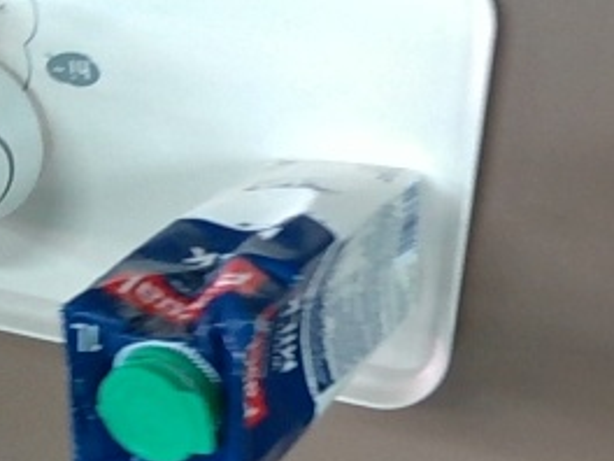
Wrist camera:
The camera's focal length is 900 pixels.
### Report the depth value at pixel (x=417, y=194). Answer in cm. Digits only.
41.3

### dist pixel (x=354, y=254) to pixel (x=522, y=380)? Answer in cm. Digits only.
13.3

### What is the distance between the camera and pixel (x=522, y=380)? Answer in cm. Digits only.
42.8

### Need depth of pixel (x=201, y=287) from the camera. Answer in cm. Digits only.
29.4

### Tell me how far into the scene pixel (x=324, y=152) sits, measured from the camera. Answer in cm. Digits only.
43.0

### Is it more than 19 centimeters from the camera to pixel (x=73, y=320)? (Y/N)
Y

